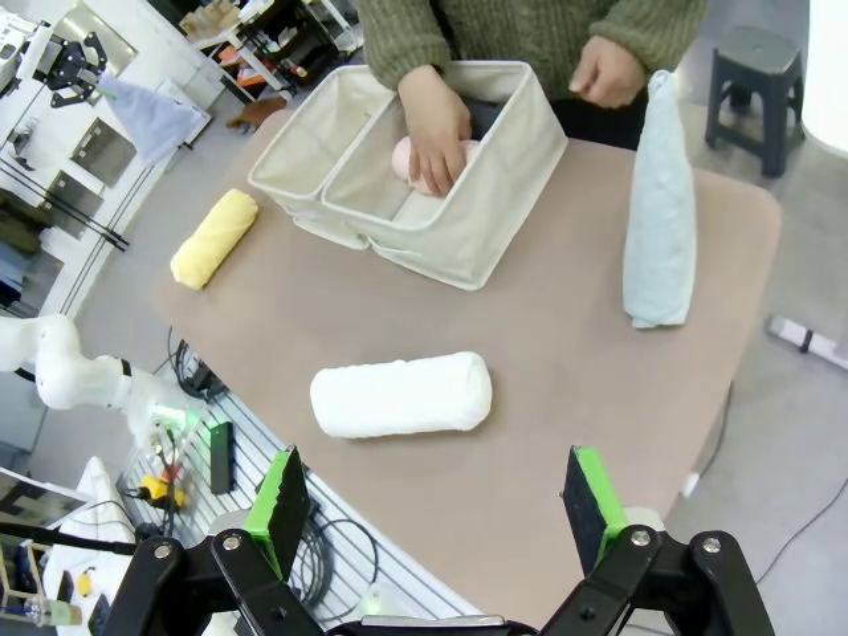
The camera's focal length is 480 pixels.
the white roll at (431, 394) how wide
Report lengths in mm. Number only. 83
